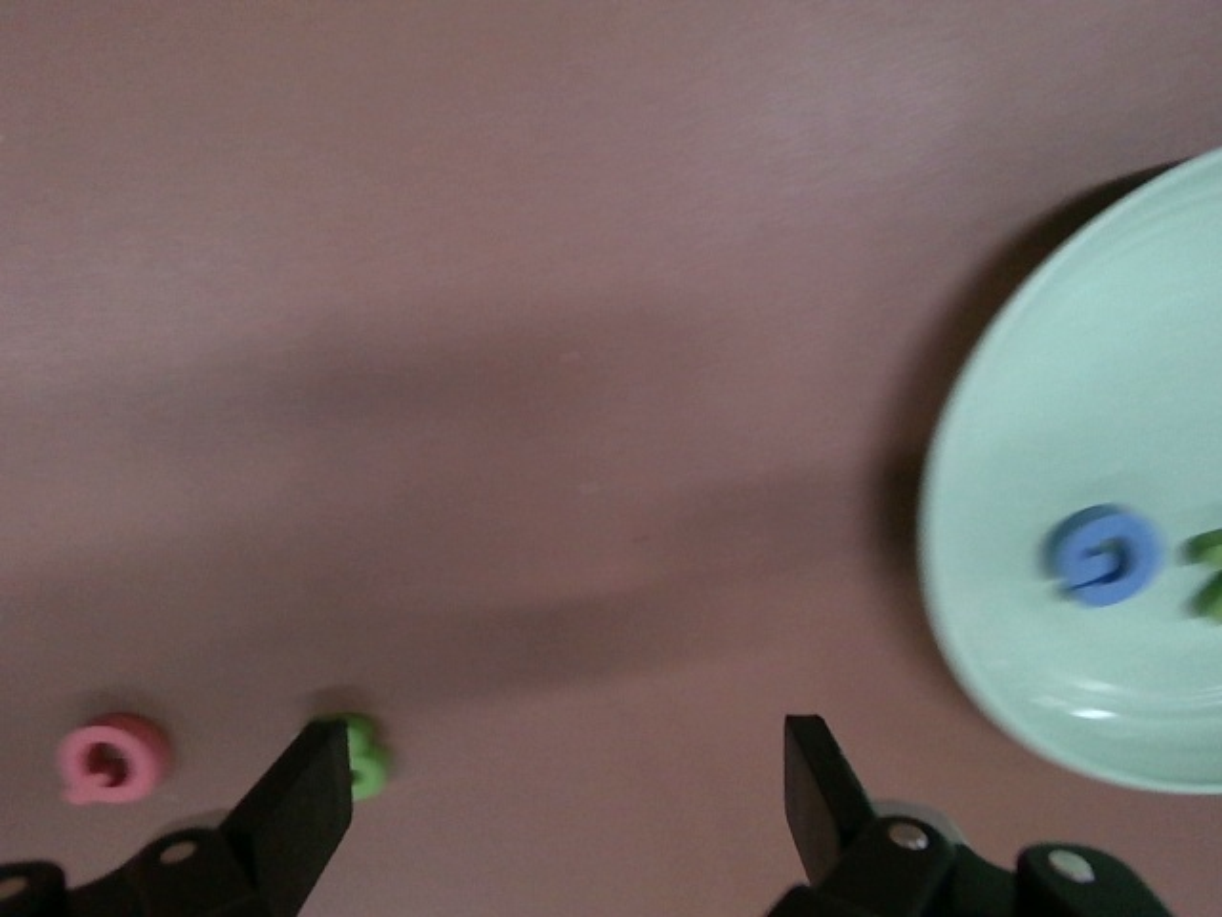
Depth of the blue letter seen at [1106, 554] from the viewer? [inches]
About 9 inches
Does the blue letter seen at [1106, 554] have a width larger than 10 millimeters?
Yes
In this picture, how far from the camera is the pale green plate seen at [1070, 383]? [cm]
About 22 centimeters
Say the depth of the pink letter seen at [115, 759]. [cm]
About 27 centimeters
